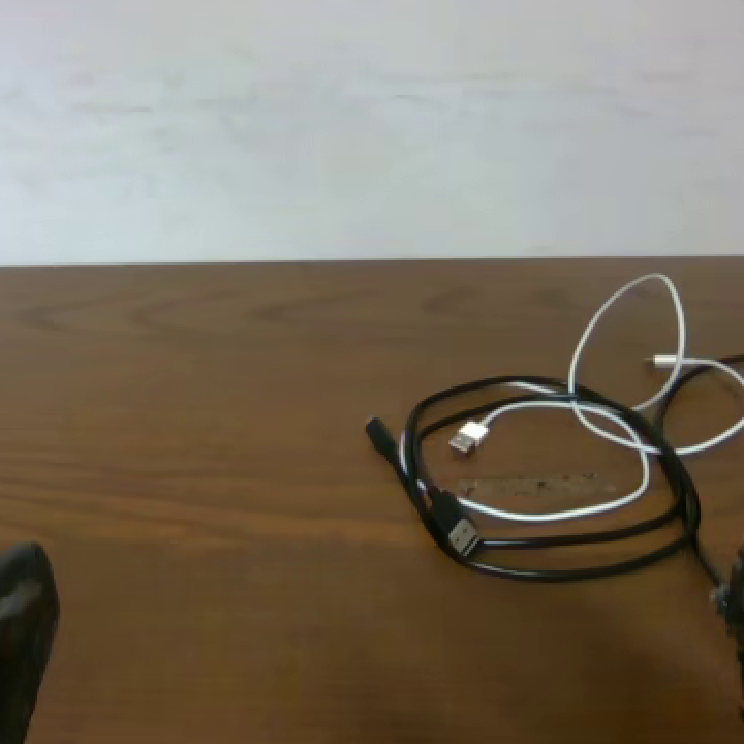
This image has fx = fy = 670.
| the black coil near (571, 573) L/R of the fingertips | right |
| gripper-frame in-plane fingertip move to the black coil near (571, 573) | 9 centimetres to the right; 14 centimetres down |
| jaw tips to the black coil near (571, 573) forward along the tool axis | 17 centimetres |
